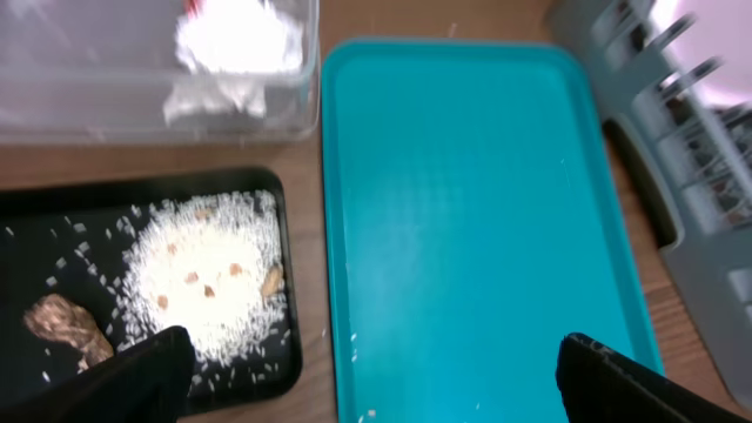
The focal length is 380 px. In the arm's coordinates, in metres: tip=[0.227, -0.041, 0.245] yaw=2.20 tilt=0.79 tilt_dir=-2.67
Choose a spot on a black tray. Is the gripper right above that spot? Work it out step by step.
Black tray: at (35, 210)
Going straight down, the gripper lands at: (330, 342)
Error right in the picture ≈ -0.250 m
Error up in the picture ≈ 0.100 m
Picture right, in the arm's axes = (cos(yaw), sin(yaw)) = (cos(2.20), sin(2.20)) = (-0.589, 0.808)
Picture up, in the arm's axes = (-sin(yaw), cos(yaw)) = (-0.808, -0.589)
Move = error right × picture right + error up × picture up = -0.250 × (-0.589, 0.808) + 0.100 × (-0.808, -0.589) = (0.066, -0.261) m
Target = tip + move = (0.227, -0.041) + (0.066, -0.261) = (0.293, -0.302) m
Length of the move = √(0.066² + (-0.261)²) = 0.269 m
Lined up (within 0.02 m)? 0.269 ≥ 0.02, so no
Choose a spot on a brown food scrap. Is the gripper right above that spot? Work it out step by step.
Brown food scrap: at (270, 287)
Going straight down, the gripper lands at: (330, 342)
Error right in the picture ≈ -0.054 m
Error up in the picture ≈ 0.045 m
Picture right, in the arm's axes = (cos(yaw), sin(yaw)) = (cos(2.20), sin(2.20)) = (-0.589, 0.808)
Picture up, in the arm's axes = (-sin(yaw), cos(yaw)) = (-0.808, -0.589)
Move = error right × picture right + error up × picture up = -0.054 × (-0.589, 0.808) + 0.045 × (-0.808, -0.589) = (-0.005, -0.070) m
Target = tip + move = (0.227, -0.041) + (-0.005, -0.070) = (0.222, -0.111) m
Length of the move = √((-0.005)² + (-0.070)²) = 0.070 m
Lined up (within 0.02 m)? 0.070 ≥ 0.02, so no
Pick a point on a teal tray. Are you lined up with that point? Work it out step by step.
Teal tray: at (482, 266)
Going straight down, the gripper lands at: (330, 342)
Error right in the picture ≈ 0.142 m
Error up in the picture ≈ 0.071 m
Picture right, in the arm's axes = (cos(yaw), sin(yaw)) = (cos(2.20), sin(2.20)) = (-0.589, 0.808)
Picture up, in the arm's axes = (-sin(yaw), cos(yaw)) = (-0.808, -0.589)
Move = error right × picture right + error up × picture up = 0.142 × (-0.589, 0.808) + 0.071 × (-0.808, -0.589) = (-0.141, 0.073) m
Target = tip + move = (0.227, -0.041) + (-0.141, 0.073) = (0.086, 0.032) m
Length of the move = √((-0.141)² + 0.073²) = 0.159 m
Lined up (within 0.02 m)? 0.159 ≥ 0.02, so no
